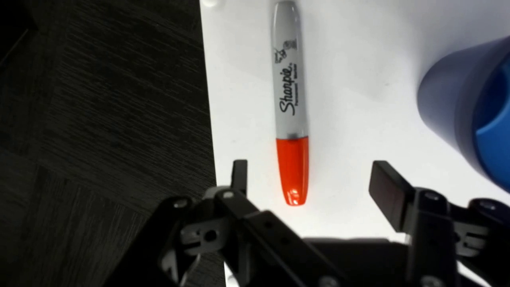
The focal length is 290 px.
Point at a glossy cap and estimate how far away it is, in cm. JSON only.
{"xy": [293, 171], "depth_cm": 21.2}
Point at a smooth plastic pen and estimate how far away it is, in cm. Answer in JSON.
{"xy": [287, 95], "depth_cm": 20.1}
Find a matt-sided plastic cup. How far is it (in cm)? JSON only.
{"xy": [444, 95], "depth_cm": 15.1}
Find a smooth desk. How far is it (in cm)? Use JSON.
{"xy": [354, 136], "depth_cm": 20.7}
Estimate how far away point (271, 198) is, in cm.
22.8
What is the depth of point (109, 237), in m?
1.020
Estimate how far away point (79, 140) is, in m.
0.931
